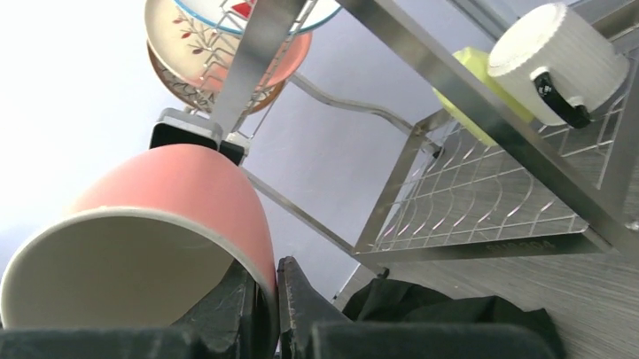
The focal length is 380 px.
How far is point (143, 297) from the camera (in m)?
0.153
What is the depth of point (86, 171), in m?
0.727
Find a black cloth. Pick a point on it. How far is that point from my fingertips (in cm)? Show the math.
Where the fingertips would meet: pixel (269, 264), depth ≈ 14.9 cm
Black cloth: pixel (393, 300), depth ≈ 45.4 cm
Forward = object depth − fingertip depth = 45.4 − 14.9 = 30.5 cm
Right of the fingertips ≈ 14.0 cm
Down from the fingertips ≈ 8.1 cm
Distance = √(forward² + right² + down²) = √(30.5² + 14.0² + 8.1²) = 34.5 cm
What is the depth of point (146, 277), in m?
0.156
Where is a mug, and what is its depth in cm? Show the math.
Pixel: (557, 66)
Edges: (512, 26), (601, 104)
Apparent size = √((601 − 512)² + (104 − 26)²) = 118 px
Real size ≈ 12.2 cm
Distance from the camera = focal length × real size ÷ apparent size = 380 × 12.2 ÷ 118 = 39.3 cm
